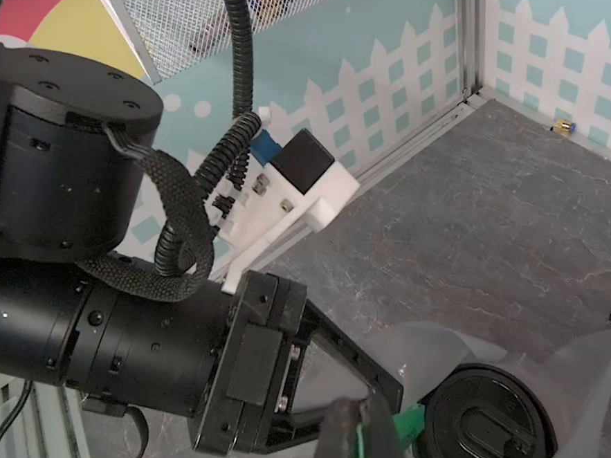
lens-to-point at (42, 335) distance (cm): 20
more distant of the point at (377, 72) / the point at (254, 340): point at (377, 72)
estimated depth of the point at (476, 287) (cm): 55
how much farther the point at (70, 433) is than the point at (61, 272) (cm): 38
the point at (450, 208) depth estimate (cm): 63
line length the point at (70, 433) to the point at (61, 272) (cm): 46
